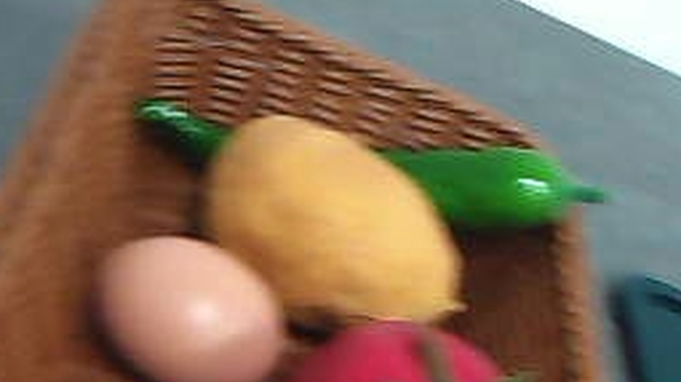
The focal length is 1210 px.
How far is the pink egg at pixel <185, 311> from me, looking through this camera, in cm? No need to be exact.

approximately 35 cm

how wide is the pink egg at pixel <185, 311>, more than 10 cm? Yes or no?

no

